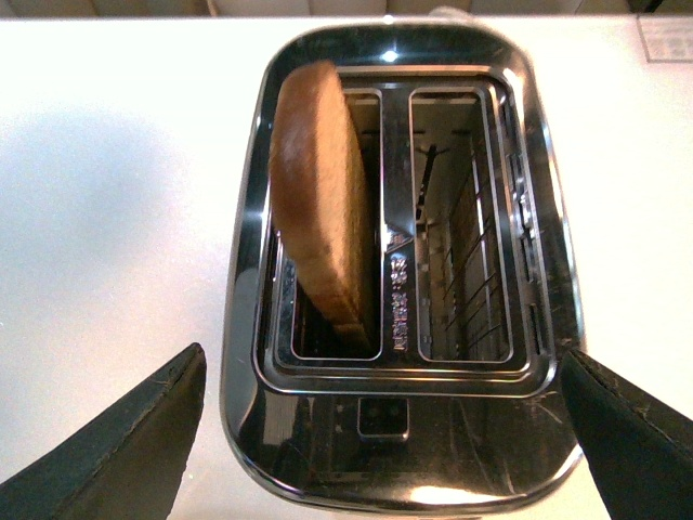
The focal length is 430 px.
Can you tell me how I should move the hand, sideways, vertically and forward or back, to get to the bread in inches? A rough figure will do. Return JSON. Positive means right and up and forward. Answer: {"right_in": -1, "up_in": 0, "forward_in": 3}
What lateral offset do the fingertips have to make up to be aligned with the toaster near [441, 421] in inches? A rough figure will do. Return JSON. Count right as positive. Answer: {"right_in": 1}
